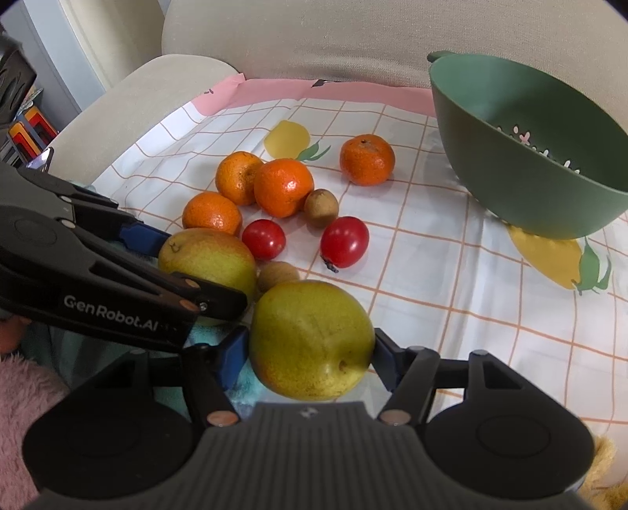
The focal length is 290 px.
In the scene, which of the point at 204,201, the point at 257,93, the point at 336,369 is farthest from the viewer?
the point at 257,93

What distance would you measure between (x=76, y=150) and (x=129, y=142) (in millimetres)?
107

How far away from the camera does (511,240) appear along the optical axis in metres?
0.179

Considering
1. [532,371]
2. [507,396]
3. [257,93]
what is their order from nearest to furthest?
1. [507,396]
2. [532,371]
3. [257,93]

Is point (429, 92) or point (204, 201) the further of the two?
point (429, 92)

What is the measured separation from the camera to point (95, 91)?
1162mm

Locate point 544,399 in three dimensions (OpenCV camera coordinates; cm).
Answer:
(5.8, 3.4, 5.0)

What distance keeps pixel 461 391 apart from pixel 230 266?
15.1 cm

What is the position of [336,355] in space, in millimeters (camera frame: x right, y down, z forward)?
(9, 35, 110)

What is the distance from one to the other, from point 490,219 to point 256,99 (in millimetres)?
344

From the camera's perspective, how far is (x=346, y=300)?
0.123m

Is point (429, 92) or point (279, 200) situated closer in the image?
point (279, 200)

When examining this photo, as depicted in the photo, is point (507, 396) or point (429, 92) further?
point (429, 92)

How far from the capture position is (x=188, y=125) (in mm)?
387

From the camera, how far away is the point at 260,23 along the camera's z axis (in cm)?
37.3

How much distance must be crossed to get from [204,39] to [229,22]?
2.91 inches

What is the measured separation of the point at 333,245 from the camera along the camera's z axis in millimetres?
187

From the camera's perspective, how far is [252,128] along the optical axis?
0.310 metres

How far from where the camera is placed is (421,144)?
0.251 meters

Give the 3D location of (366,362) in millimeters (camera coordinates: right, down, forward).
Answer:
(23, 41, 118)

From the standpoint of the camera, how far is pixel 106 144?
331 millimetres

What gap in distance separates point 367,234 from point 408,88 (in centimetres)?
26.0

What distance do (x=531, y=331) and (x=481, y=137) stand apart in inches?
4.83
